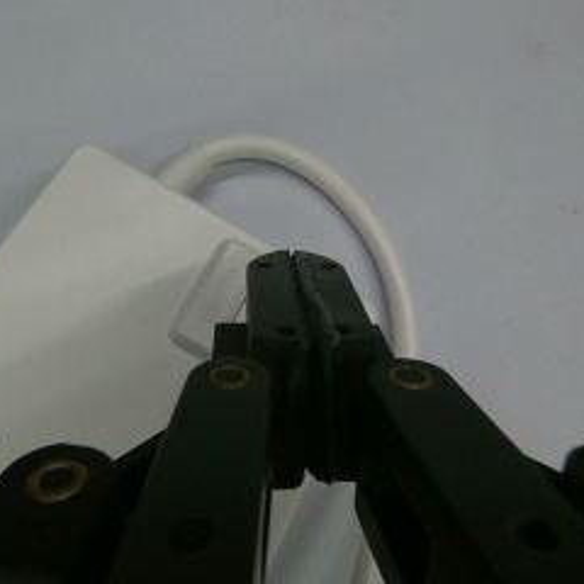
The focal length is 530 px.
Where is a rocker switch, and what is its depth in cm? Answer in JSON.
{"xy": [217, 298], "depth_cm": 12.3}
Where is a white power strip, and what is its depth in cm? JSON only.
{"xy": [42, 354], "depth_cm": 11.4}
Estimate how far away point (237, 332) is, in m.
0.091
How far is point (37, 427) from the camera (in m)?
0.110
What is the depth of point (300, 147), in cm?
17.1
